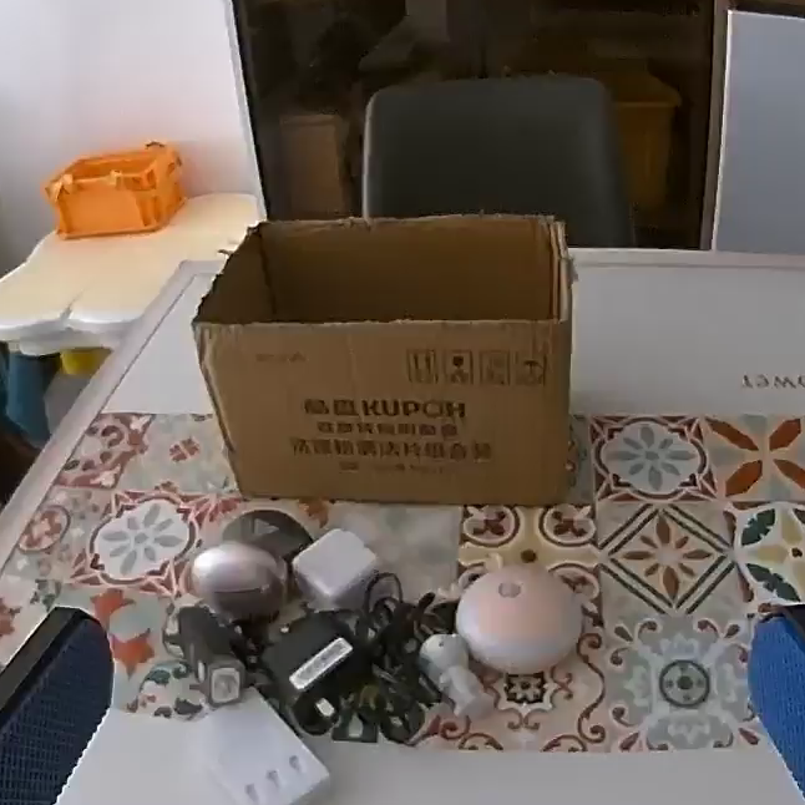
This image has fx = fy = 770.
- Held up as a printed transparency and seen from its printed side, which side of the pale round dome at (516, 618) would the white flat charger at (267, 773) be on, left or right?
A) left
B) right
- A
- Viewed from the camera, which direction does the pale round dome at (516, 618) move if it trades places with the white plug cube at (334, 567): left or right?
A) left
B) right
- A
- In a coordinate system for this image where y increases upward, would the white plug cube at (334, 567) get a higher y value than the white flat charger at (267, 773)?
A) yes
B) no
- A
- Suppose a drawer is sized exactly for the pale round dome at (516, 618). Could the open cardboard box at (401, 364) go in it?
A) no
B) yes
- A
